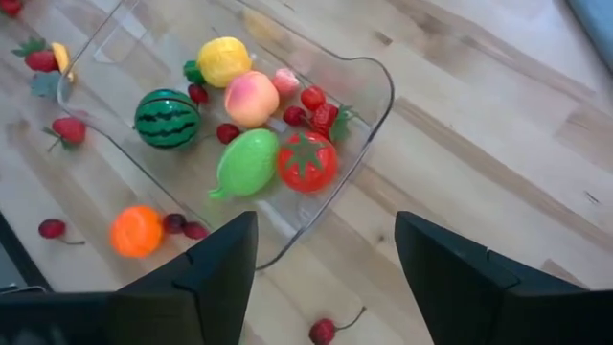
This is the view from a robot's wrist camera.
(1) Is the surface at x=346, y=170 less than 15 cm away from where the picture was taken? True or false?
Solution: false
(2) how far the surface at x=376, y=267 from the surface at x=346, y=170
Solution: A straight line from the surface at x=376, y=267 to the surface at x=346, y=170 would be 9.5 cm long.
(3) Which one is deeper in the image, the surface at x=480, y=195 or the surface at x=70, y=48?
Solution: Of the pair the surface at x=70, y=48 and the surface at x=480, y=195, the one farther out is the surface at x=70, y=48.
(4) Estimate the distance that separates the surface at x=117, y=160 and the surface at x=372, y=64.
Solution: The segment joining the surface at x=117, y=160 and the surface at x=372, y=64 has a length of 31.1 cm.
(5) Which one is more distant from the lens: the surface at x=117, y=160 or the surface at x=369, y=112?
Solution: Depth comparison of the surface at x=117, y=160 and the surface at x=369, y=112: the farther is the surface at x=117, y=160.
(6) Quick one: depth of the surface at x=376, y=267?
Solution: The estimated depth of the surface at x=376, y=267 from the camera is 28.2 cm.
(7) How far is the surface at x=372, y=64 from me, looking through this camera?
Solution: The camera is separated from the surface at x=372, y=64 by 32.5 cm.
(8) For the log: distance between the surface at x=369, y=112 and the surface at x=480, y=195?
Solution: The distance separating the surface at x=369, y=112 and the surface at x=480, y=195 is roughly 12.8 cm.
